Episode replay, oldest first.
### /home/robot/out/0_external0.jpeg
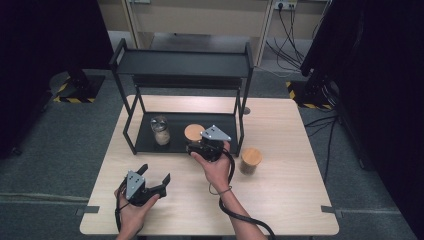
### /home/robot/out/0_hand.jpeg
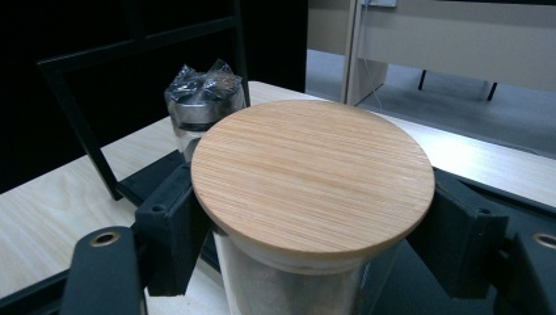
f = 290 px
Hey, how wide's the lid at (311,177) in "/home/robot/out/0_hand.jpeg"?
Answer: ~0.052 metres
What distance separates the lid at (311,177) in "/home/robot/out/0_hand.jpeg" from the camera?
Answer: ~0.065 metres
